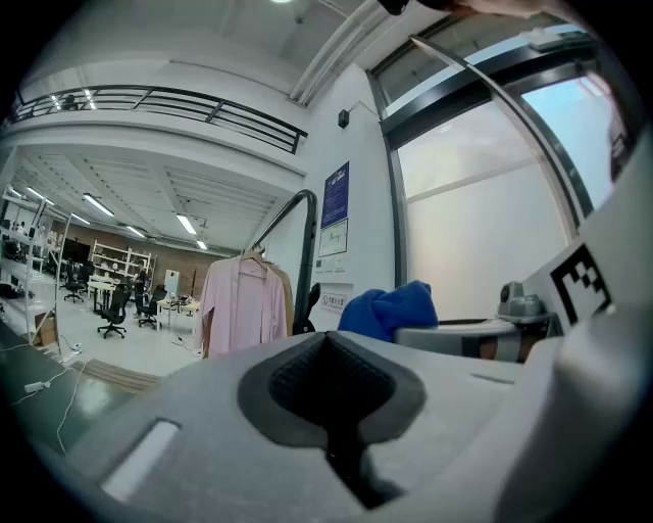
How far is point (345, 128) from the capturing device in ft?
3.69

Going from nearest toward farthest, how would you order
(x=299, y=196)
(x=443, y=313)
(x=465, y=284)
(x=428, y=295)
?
1. (x=428, y=295)
2. (x=299, y=196)
3. (x=465, y=284)
4. (x=443, y=313)

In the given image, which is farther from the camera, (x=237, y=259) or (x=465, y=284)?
(x=237, y=259)

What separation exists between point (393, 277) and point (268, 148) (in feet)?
6.18

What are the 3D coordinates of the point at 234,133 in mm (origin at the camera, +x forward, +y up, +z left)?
(1286, 1415, 1044)

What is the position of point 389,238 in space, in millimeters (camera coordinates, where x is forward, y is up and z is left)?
(862, 120, -364)

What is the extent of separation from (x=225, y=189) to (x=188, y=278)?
4.25 metres

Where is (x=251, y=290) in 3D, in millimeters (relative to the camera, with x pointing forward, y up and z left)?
(874, -193, 460)

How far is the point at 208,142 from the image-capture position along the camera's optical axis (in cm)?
118.1

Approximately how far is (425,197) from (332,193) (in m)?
0.66

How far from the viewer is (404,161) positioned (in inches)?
40.91

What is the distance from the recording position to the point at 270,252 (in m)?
2.52

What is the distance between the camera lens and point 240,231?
12.256 feet

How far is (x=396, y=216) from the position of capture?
89.4 cm

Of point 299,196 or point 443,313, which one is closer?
point 299,196

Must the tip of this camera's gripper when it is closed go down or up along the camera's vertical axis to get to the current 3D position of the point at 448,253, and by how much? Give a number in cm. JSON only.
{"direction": "up", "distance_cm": 8.2}

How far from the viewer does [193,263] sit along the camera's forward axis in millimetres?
4404

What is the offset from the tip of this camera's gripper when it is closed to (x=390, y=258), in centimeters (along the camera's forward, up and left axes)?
(73.4, 5.3, -35.4)

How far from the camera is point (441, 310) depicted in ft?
2.31

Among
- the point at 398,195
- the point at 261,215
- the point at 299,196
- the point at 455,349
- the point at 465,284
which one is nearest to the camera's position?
the point at 455,349

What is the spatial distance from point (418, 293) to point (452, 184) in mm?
1024

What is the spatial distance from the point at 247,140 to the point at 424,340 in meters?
2.13

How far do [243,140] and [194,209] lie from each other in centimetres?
217.3

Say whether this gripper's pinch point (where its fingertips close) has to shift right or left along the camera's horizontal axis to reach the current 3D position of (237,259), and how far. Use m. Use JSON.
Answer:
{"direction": "left", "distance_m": 0.546}

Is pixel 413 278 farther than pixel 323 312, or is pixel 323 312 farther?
pixel 323 312

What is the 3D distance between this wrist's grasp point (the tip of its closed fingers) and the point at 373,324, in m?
0.05

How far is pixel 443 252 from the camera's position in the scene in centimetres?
74.6
